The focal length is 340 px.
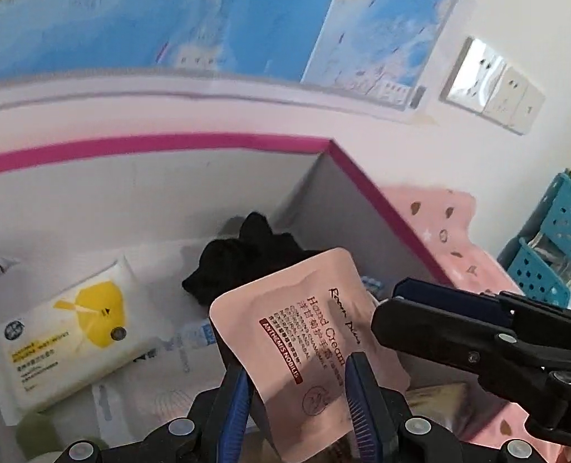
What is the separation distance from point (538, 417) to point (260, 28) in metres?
0.27

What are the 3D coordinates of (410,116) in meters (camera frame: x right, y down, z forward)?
(0.134, -0.129, 0.344)

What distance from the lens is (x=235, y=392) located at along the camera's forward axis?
92 millimetres

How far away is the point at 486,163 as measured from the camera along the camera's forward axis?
18.39 inches

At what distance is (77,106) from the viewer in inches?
7.89

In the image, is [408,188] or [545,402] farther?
[408,188]

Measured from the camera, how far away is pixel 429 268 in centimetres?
20.7

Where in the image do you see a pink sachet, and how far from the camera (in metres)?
(308, 351), 0.121 metres

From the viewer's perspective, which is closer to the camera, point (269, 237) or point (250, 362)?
point (250, 362)

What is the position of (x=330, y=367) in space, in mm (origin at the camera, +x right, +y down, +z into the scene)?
(17, 52, 123)

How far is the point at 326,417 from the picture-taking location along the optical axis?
0.380 feet

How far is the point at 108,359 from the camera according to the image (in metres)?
0.18

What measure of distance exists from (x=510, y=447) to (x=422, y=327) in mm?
53

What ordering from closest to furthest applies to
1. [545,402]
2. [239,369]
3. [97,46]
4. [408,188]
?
1. [545,402]
2. [239,369]
3. [97,46]
4. [408,188]

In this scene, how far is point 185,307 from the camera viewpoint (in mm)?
244

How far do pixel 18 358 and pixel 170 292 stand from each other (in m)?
0.13

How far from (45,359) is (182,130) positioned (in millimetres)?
194

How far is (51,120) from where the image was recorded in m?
0.20
